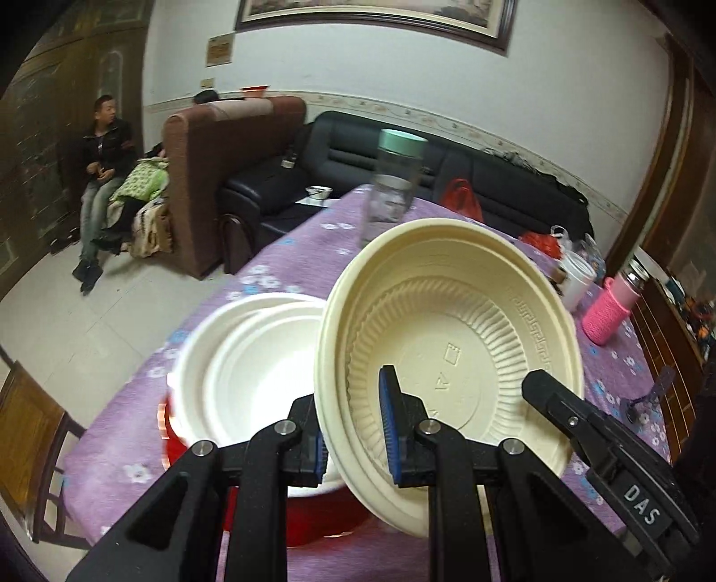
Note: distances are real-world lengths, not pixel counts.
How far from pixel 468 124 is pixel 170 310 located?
1.962 metres

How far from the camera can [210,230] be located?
1.252m

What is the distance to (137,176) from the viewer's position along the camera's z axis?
1.123 m

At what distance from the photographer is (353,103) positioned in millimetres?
1420

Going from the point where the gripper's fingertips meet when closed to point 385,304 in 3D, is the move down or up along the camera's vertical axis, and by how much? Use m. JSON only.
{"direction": "up", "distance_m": 0.033}

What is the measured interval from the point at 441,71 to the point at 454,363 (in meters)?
1.751

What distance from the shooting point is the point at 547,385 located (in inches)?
4.49

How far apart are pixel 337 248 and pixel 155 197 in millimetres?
1473

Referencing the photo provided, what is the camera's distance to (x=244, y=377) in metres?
0.178

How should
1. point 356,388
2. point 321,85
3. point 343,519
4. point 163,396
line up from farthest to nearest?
point 321,85, point 163,396, point 343,519, point 356,388

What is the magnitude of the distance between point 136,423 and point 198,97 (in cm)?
212.8

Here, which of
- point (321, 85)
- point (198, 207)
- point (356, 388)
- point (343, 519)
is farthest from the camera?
point (321, 85)

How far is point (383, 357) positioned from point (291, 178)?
1.412m

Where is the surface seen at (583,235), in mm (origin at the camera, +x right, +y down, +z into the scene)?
(1317, -384, 1171)

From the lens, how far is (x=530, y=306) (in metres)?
0.142

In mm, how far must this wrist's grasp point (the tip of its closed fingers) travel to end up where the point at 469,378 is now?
67

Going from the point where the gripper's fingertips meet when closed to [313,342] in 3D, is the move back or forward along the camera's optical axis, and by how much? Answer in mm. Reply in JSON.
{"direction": "forward", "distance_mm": 72}

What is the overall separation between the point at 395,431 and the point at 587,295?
74.6cm

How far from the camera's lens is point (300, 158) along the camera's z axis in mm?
1411

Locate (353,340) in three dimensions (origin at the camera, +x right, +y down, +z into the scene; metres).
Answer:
(-0.002, 0.016, 0.115)

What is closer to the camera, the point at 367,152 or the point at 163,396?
the point at 163,396

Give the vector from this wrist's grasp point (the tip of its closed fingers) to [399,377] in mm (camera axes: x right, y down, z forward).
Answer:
(21, 4, 5)

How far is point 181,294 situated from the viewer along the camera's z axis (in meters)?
1.263

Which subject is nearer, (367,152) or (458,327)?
(458,327)

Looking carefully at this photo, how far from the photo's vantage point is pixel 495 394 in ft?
0.477

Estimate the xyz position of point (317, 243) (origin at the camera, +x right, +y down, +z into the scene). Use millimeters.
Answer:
(-66, -96, 443)

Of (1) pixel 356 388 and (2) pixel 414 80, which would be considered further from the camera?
(2) pixel 414 80
